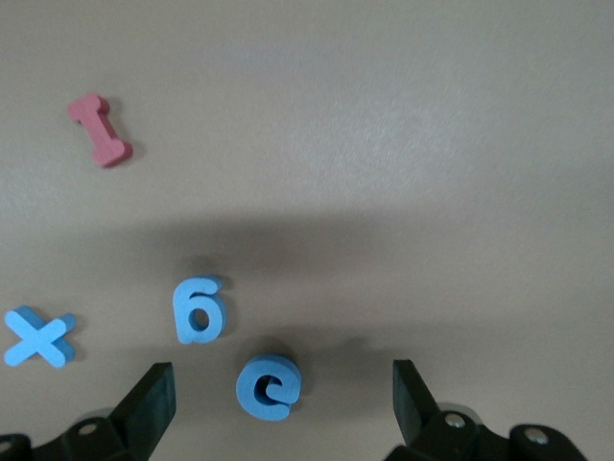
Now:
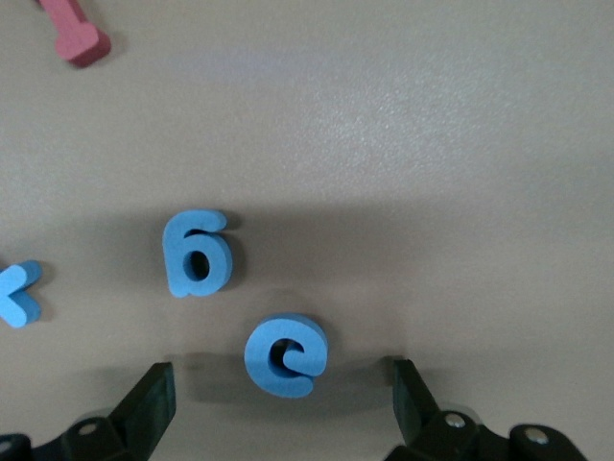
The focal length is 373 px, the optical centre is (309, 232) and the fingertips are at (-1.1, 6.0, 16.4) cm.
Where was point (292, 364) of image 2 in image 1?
[273, 395]
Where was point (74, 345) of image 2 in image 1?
[101, 379]
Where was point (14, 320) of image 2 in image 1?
[55, 361]
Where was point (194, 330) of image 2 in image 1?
[197, 368]
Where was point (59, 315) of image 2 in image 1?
[89, 356]
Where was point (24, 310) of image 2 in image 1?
[63, 354]
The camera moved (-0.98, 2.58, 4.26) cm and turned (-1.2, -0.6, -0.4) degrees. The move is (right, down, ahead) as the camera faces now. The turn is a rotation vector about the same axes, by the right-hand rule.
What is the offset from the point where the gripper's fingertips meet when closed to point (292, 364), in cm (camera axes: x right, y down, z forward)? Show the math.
Match in image 1: (273, 395)
Lens distortion: small
Corrected for the turn = (273, 395) rotated by (1.2, 0.6, 0.4) degrees = (276, 385)
Parallax in y = 385 - 364 = 21 px
Pixels from centre = 385 - 232 = 153 px
Depth = (focal length · move down - pixels from centre · move ahead) / parallax = (373 · 2.58 - 153 · 4.26) / 21 = (962.34 - 651.78) / 21 = 310.56 / 21 = 14.8 cm
Right of the camera = (x - centre x) · depth / focal length = (292 - 309) · 14.8 / 373 = -0.7 cm
Down from the camera = (y - centre y) · depth / focal length = (364 - 232) · 14.8 / 373 = 5.2 cm
Offset = (right, down, depth) - fingertips = (-0.7, 5.2, 14.8) - (-1.1, 6.0, 16.4) = (0.4, -0.8, -1.6) cm
Between the fingers? yes
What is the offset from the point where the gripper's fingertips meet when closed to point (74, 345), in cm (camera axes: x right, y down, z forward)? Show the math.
Match in image 1: (101, 379)
Lens distortion: small
Corrected for the turn = (101, 379) rotated by (1.2, 0.6, 0.4) degrees = (107, 368)
Parallax in x = 107 - 74 = 33 px
Pixels from centre = 107 - 309 = -202 px
Depth = (focal length · move right - pixels from centre · move ahead) / parallax = (373 · (-0.98) - (-202) · 4.26) / 33 = (-365.54 - (-860.52)) / 33 = 494.98 / 33 = 15.0 cm
Right of the camera ≈ -9.6 cm
Down from the camera ≈ 4.6 cm
Offset = (right, down, depth) - fingertips = (-9.6, 4.6, 15.0) - (-1.1, 6.0, 16.4) = (-8.5, -1.4, -1.4) cm
Between the fingers? no
